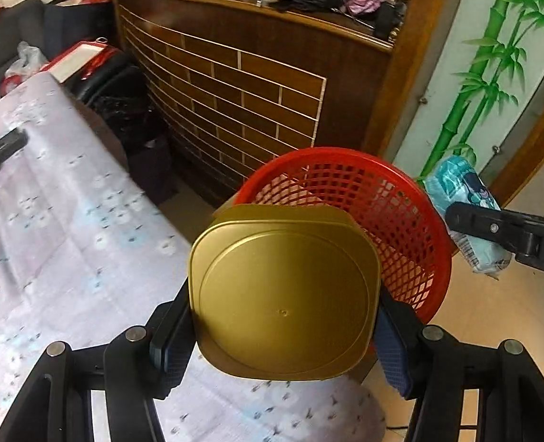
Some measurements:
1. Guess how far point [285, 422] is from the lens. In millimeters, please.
That's 194 mm.
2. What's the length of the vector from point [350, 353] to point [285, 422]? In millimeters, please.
Around 154 mm.
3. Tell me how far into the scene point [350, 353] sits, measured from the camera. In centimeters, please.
Looks like 9.3 cm.
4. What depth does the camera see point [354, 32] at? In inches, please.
It's about 15.1 in away.
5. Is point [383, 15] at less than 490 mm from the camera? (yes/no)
Yes
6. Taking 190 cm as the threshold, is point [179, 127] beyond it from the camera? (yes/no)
No
